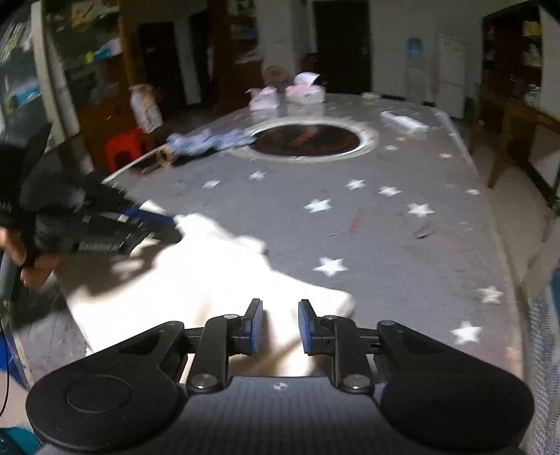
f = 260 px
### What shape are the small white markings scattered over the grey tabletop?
Five-pointed stars

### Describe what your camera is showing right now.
A grey table decorated with white stars has a crumpled white cloth on it near two black grippers, with pink items at the far end and cabinets and doorways in the room behind.

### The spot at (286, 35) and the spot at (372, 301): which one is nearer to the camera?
Pretty sure it's the spot at (372, 301).

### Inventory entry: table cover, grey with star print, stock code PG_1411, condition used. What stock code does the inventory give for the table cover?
PG_1411

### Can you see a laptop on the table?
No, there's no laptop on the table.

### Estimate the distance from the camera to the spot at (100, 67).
1529 mm.

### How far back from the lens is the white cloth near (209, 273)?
About 207 mm.

